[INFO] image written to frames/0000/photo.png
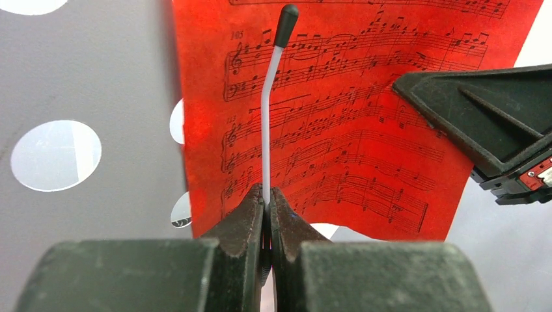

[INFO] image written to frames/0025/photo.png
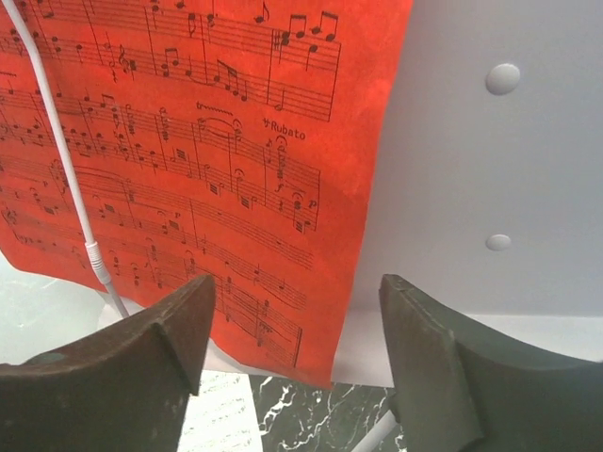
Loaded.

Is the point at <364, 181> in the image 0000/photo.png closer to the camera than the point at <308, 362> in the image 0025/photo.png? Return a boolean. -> false
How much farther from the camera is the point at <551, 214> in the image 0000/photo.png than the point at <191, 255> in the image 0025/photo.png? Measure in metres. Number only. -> 0.305
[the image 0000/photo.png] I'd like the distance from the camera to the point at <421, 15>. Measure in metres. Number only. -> 0.171
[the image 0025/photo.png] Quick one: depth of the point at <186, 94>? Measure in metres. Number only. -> 0.130
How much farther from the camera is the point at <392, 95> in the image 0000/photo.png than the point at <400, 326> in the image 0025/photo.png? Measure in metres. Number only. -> 0.075
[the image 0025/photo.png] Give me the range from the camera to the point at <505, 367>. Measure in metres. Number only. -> 0.061
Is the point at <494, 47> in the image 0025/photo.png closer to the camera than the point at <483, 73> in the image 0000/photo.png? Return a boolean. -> true
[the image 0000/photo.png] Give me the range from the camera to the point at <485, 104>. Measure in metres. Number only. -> 0.155
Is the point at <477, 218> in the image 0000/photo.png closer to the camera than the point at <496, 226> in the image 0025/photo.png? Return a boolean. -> false
